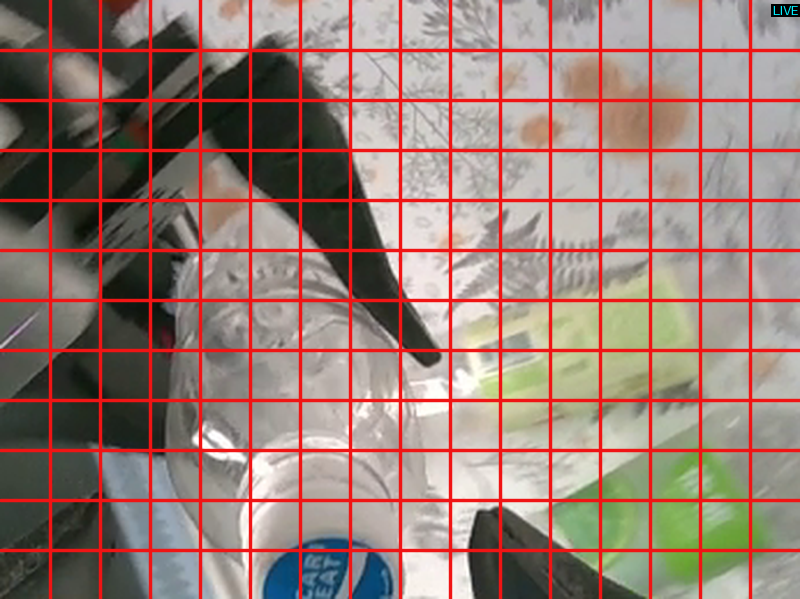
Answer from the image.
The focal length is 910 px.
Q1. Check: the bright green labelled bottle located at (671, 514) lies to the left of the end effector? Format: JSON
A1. {"value": false}

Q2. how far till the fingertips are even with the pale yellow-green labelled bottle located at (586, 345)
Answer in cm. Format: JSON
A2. {"value_cm": 20.5}

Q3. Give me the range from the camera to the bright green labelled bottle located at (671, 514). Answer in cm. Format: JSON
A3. {"value_cm": 37.7}

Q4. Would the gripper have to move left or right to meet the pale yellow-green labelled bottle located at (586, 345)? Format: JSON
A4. {"value": "right"}

